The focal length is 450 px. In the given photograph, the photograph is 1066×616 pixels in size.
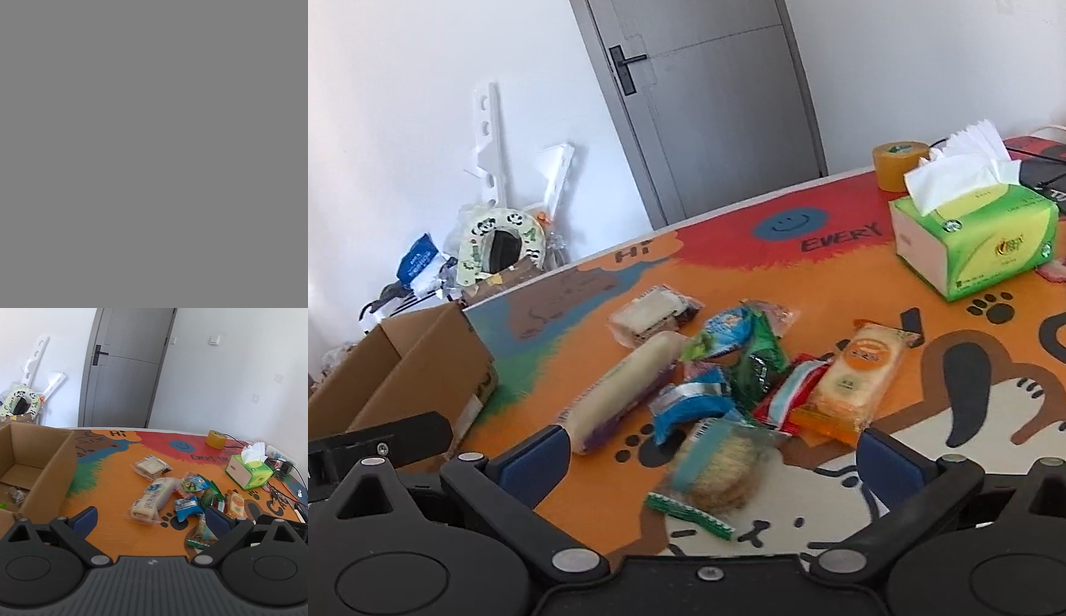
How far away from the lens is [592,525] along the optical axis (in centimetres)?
26.6

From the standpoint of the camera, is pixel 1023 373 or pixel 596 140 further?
pixel 596 140

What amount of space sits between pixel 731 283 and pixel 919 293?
0.19 metres

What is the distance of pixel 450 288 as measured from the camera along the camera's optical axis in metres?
1.81

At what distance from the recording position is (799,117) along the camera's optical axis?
6.323ft

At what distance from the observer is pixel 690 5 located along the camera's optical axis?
1650mm

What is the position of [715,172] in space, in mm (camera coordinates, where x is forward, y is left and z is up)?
(2027, -127, 622)

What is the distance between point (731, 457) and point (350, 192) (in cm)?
247.9

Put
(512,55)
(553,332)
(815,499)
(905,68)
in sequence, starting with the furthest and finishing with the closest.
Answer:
(512,55) > (905,68) > (553,332) > (815,499)

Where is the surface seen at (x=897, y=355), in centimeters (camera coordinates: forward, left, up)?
(27.7, -13.8, -3.0)

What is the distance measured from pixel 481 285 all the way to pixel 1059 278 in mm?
1915

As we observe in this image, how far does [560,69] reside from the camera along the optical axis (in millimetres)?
1732

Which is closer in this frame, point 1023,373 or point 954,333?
point 1023,373

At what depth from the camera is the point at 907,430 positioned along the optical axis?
0.25 metres

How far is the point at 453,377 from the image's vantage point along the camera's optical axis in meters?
0.38

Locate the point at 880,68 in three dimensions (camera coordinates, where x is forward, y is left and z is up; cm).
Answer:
(116.1, -57.7, 73.5)

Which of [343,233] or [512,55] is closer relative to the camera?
[512,55]

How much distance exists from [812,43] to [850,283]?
5.299 ft

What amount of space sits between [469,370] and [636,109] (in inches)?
67.89

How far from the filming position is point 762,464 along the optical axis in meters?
0.27

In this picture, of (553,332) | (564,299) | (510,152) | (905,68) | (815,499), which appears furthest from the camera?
(510,152)

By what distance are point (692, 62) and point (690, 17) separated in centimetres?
21.1

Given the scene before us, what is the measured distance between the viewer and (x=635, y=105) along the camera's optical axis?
184.8 cm
